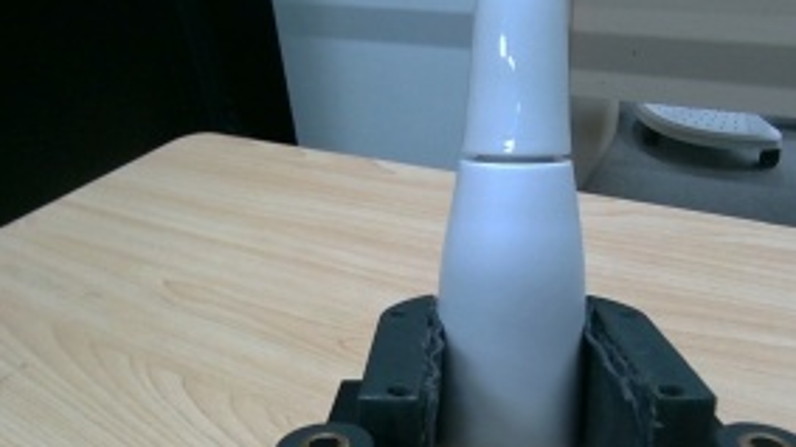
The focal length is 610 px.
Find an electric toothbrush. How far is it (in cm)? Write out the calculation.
Location: (507, 310)
Opposite edges: (440, 309), (583, 309)
Size in pixels = 583 - 440 = 143 px
Actual size ≈ 2.2 cm
Distance = focal length × actual size / size in pixels = 610 × 2.2 / 143 = 9.4 cm
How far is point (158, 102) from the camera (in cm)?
135.6
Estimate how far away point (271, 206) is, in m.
0.407
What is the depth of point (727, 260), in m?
0.329
